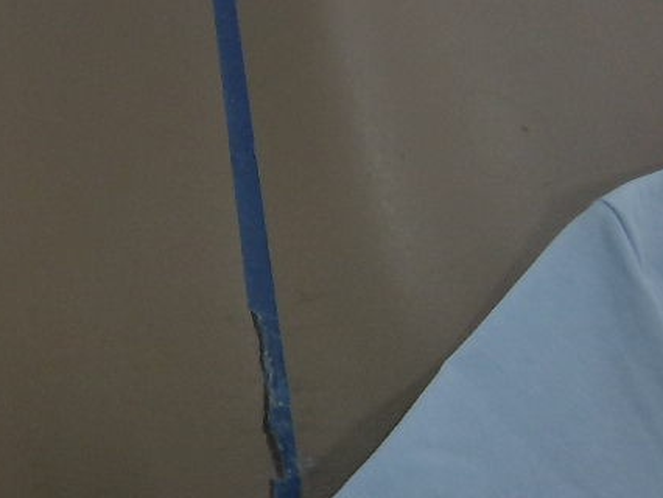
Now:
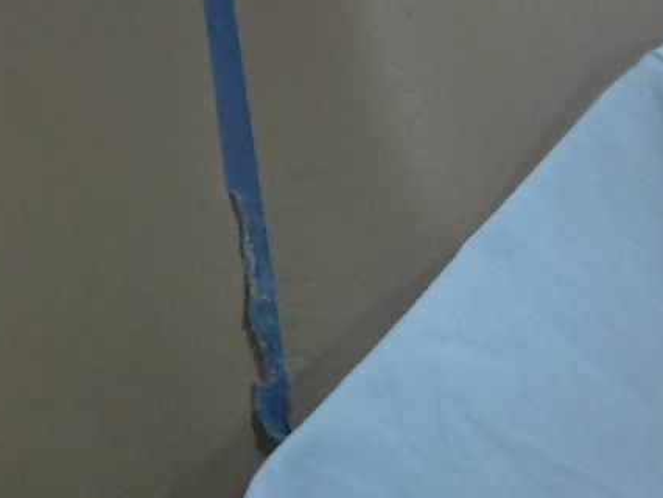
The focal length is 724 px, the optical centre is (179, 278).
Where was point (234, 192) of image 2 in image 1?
[255, 310]
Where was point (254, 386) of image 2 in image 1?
[272, 482]
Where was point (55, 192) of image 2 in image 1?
[106, 306]
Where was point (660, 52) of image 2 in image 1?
[607, 199]
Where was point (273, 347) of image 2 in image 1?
[287, 448]
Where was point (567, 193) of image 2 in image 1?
[529, 319]
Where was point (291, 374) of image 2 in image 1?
[303, 471]
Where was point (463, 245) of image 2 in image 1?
[444, 362]
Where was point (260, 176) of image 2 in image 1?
[277, 297]
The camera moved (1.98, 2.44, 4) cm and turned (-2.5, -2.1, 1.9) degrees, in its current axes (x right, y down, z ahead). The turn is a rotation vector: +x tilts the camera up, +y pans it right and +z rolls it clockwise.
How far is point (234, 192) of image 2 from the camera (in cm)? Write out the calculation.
Same point in image 1: (255, 310)
Lens distortion: small
Without the rotation = (255, 310) rotated by (2.5, 2.1, -1.9) degrees = (282, 275)
Disparity in y = 275 - 192 = 83 px
Pixels from centre = 275 - 278 = -3 px
Depth = (focal length * move down - pixels from centre * move ahead) / disparity = (724 * 2.44 - (-3) * 4) / 83 = (1766.56 - (-12)) / 83 = 1778.56 / 83 = 21.4 cm
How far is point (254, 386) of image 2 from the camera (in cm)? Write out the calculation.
Same point in image 1: (272, 482)
Lens distortion: small
Without the rotation = (272, 482) rotated by (2.5, 2.1, -1.9) degrees = (304, 446)
Disparity in y = 446 - 386 = 60 px
Pixels from centre = 446 - 278 = 168 px
Depth = (focal length * move down - pixels from centre * move ahead) / disparity = (724 * 2.44 - 168 * 4) / 60 = (1766.56 - 672) / 60 = 1094.56 / 60 = 18.2 cm
